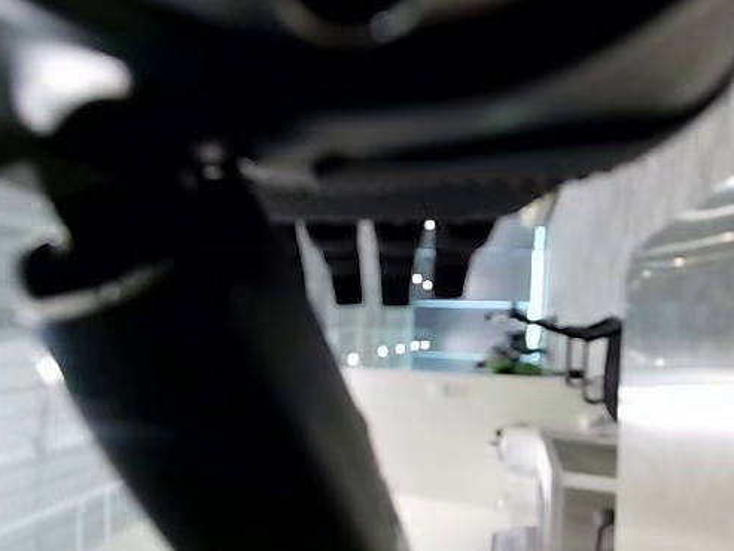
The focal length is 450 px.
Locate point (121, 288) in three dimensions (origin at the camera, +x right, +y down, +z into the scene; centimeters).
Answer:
(-2.8, 0.2, 5.2)

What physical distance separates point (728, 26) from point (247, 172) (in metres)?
0.05

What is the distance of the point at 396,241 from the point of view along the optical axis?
14.4 centimetres

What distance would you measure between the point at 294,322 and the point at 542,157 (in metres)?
0.04

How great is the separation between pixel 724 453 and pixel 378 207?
25.7 centimetres

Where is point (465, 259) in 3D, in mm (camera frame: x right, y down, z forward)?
(33, -5, 150)

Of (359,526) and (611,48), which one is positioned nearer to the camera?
(611,48)

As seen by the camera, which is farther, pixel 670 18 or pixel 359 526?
pixel 359 526

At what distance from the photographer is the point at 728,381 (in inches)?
8.85

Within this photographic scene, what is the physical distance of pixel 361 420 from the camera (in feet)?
0.23

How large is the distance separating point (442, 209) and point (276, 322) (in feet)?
0.12

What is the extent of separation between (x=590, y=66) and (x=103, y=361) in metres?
0.06

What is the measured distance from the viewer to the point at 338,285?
16.1 cm

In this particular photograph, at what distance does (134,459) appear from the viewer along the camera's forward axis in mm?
56

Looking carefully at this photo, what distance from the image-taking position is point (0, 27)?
4.4cm

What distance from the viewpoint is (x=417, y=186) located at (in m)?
0.07

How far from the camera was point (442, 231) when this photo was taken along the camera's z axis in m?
0.13

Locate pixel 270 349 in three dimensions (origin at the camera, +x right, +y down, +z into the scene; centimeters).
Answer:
(-1.2, 0.9, 5.7)

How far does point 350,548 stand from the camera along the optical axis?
6.5cm

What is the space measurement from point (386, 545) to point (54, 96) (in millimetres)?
73
